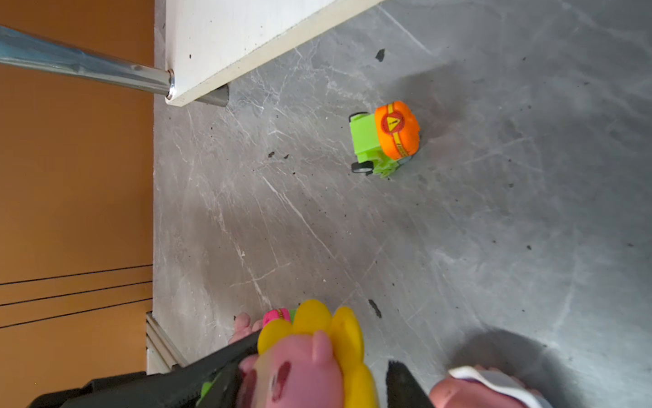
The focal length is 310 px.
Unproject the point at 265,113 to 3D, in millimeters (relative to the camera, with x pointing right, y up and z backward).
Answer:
(-63, 87, -312)

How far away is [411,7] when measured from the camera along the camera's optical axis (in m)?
0.190

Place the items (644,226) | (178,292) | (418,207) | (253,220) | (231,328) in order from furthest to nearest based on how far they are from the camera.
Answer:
1. (178,292)
2. (231,328)
3. (253,220)
4. (418,207)
5. (644,226)

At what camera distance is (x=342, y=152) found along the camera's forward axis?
0.771 feet

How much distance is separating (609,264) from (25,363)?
2.756 ft

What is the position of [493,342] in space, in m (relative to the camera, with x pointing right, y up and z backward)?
(0.085, -0.066, -0.160)

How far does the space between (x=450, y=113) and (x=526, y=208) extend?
0.061m

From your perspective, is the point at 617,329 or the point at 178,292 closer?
the point at 617,329

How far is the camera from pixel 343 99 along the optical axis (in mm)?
233

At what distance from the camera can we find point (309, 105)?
262mm

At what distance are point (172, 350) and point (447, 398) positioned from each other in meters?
0.541

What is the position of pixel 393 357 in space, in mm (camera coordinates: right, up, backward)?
(44, -94, -202)

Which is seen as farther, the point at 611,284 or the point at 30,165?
the point at 30,165

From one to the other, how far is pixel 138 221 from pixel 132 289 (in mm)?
143

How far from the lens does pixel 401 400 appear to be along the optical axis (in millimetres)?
82

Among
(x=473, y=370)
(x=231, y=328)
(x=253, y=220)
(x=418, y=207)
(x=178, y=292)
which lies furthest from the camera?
(x=178, y=292)

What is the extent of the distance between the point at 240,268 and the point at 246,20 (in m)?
0.244

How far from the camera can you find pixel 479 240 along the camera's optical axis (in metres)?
0.163

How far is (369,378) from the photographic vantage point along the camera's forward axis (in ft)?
0.261

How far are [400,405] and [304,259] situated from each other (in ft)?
0.622

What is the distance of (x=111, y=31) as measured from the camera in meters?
0.613

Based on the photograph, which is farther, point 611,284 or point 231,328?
point 231,328

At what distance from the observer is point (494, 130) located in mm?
158
